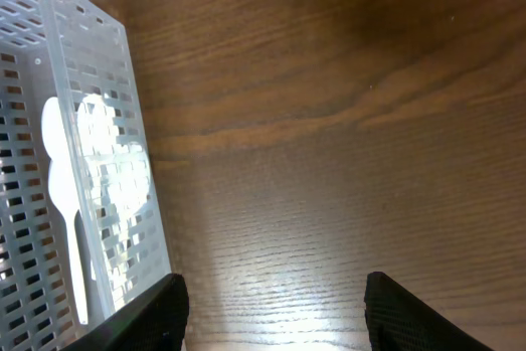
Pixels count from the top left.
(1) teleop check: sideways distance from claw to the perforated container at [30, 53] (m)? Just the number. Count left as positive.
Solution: 0.214
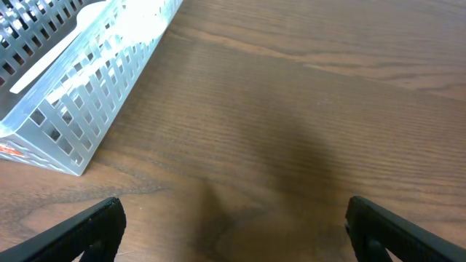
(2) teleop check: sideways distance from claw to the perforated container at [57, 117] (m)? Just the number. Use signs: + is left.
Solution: 0.109
